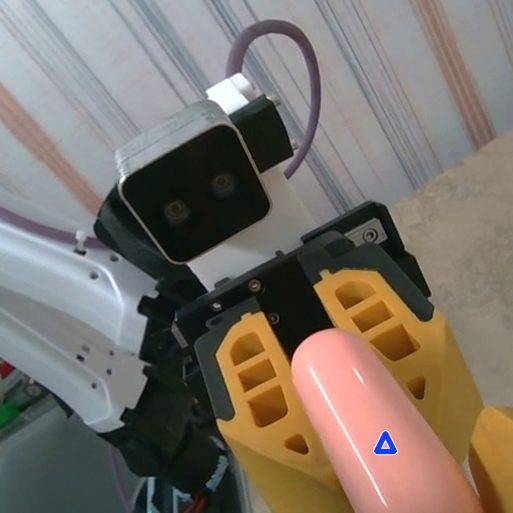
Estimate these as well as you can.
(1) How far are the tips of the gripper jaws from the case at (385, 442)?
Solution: 3.1 cm from the fingertips.
